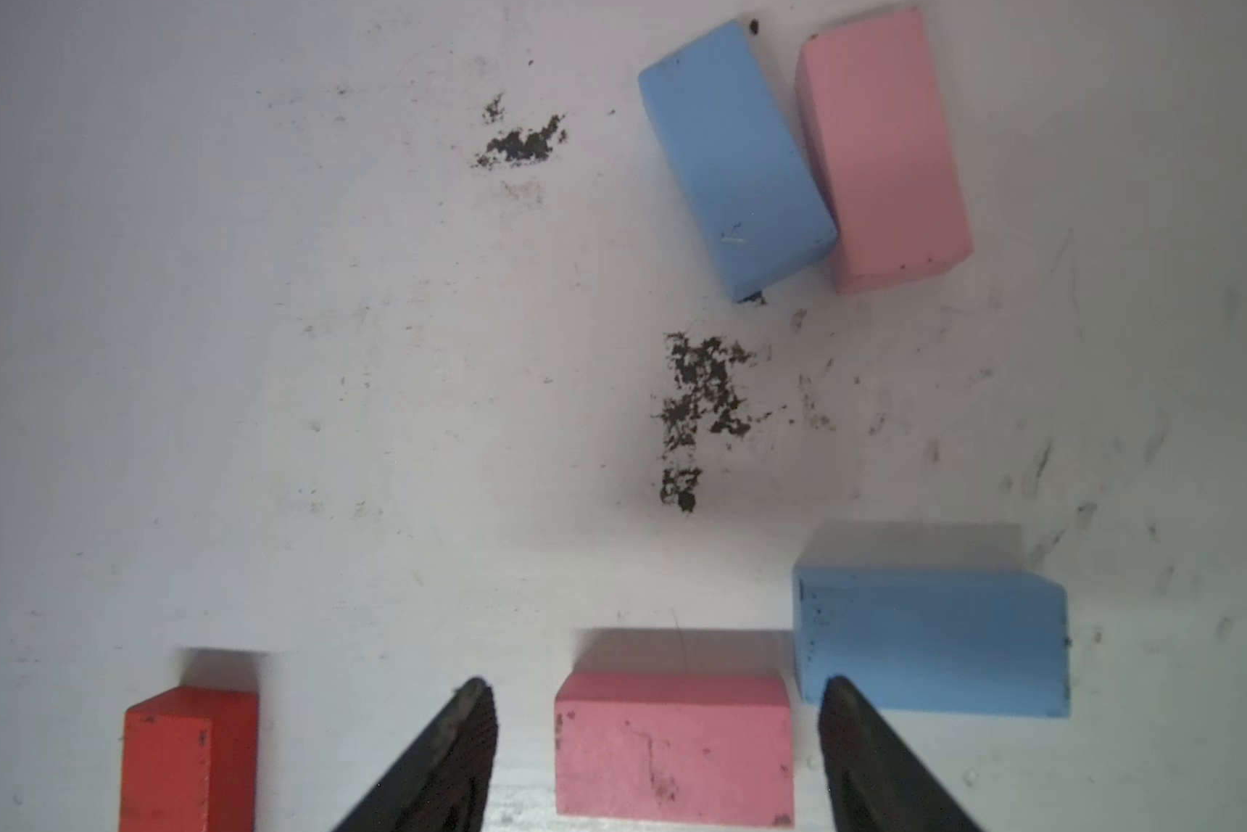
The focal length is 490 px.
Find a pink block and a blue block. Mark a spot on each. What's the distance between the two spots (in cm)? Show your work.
Pink block: pixel (674, 747), depth ≈ 12.4 cm
Blue block: pixel (931, 642), depth ≈ 11.7 cm
Offset in the image plane ≈ 6.7 cm
Depth offset = 12.4 - 11.7 = 0.7 cm
Total distance = √(offset in the image plane² + depth offset²) = √(6.7² + 0.7²) = 6.7 cm
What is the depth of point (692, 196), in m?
0.130
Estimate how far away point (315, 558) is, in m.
0.153
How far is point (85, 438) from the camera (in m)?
0.164
